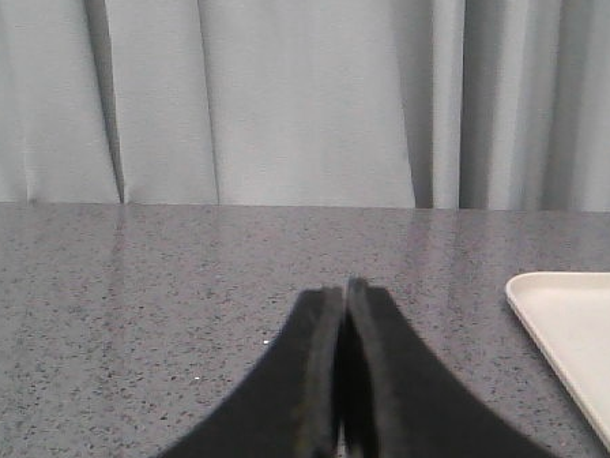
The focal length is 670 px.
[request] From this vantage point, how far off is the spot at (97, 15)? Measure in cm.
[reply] 60.3 cm
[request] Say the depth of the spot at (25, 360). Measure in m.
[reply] 0.367 m
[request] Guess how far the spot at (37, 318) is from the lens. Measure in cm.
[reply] 41.5 cm
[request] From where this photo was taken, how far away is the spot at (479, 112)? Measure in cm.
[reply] 64.6 cm
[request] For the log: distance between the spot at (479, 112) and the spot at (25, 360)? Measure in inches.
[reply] 18.2 in
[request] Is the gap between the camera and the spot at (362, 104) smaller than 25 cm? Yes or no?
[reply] no
